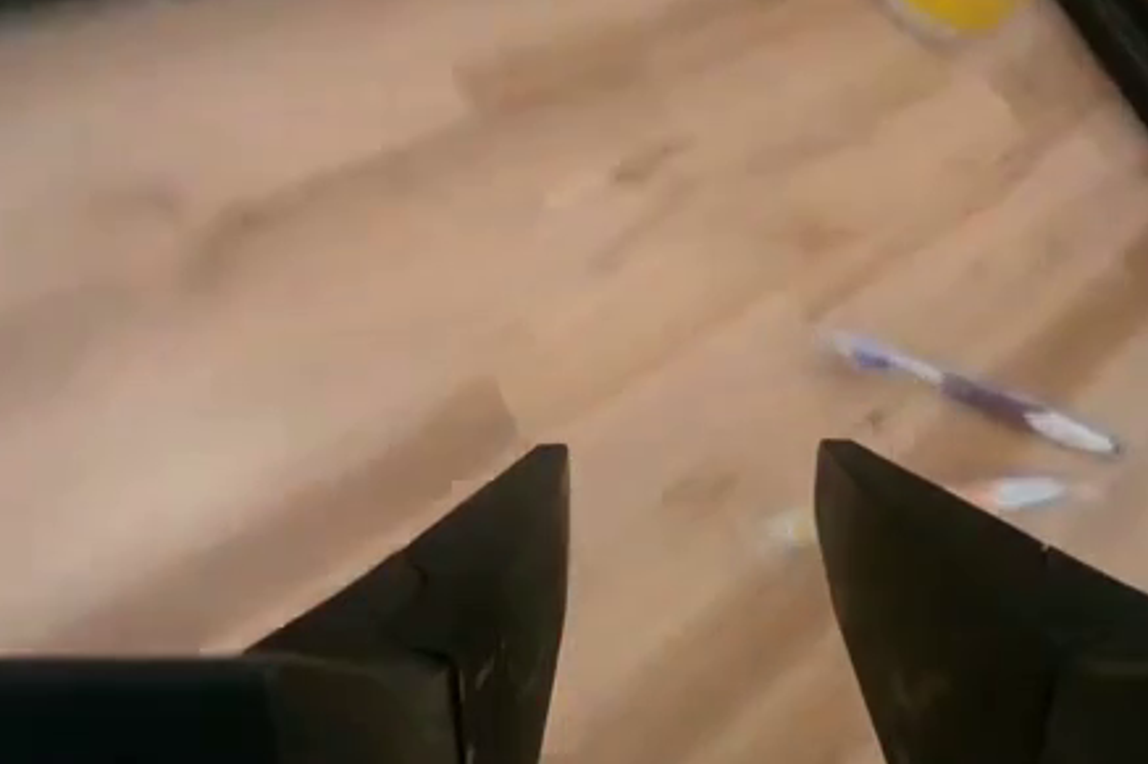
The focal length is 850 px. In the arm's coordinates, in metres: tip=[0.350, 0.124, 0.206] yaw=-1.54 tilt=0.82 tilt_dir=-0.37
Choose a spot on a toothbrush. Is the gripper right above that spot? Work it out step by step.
Toothbrush: at (1002, 405)
Going straight down, the gripper lands at: (416, 587)
Offset right in the image: about 0.276 m
Offset up in the image: about 0.093 m
Image right, in the arm's axes = (cos(yaw), sin(yaw)) = (cos(-1.54), sin(-1.54)) = (0.031, -1.000)
Image up, in the arm's axes = (-sin(yaw), cos(yaw)) = (1.000, 0.031)
Move = offset right * image right + offset up * image up = 0.276 * (0.031, -1.000) + 0.093 * (1.000, 0.031) = (0.102, -0.273) m
New position = tip + move = (0.350, 0.124) + (0.102, -0.273) = (0.452, -0.149) m
Distance to move = sqrt(0.102^2 + (-0.273)^2) = 0.291 m
Lined up (within 0.02 m)? 0.291 >= 0.02, so no
